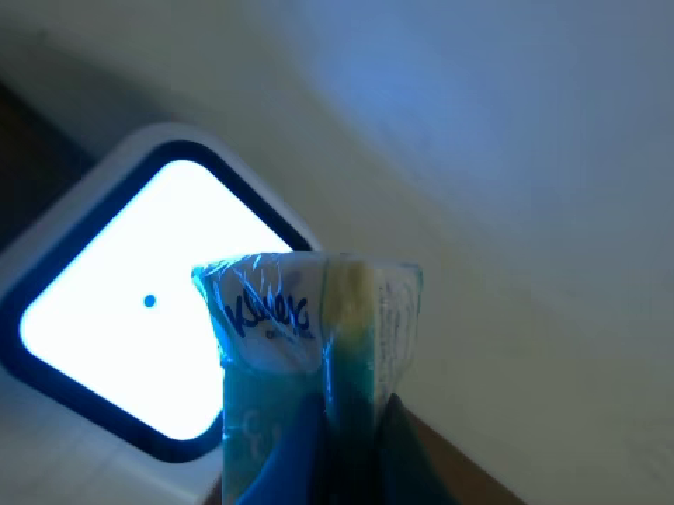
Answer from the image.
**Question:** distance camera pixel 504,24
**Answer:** I'd say 15.5 cm.

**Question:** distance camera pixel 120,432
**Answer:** I'd say 12.9 cm.

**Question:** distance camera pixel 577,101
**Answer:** I'd say 16.5 cm.

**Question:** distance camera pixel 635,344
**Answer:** I'd say 23.5 cm.

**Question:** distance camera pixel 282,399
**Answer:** I'd say 9.5 cm.

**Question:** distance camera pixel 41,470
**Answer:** I'd say 11.9 cm.

